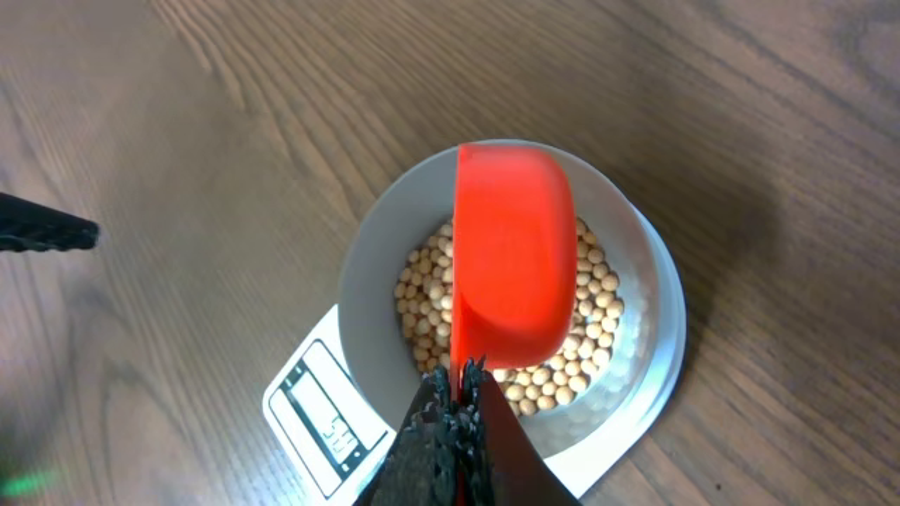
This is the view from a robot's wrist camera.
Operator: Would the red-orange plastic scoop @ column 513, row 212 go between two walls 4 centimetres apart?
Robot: Yes
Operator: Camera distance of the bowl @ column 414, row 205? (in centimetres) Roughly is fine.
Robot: 20 centimetres
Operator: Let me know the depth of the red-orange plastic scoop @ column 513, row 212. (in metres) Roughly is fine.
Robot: 0.11 metres
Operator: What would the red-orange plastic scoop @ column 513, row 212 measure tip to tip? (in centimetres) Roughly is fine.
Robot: 6 centimetres
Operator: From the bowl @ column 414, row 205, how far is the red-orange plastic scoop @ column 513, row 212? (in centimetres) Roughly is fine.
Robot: 9 centimetres
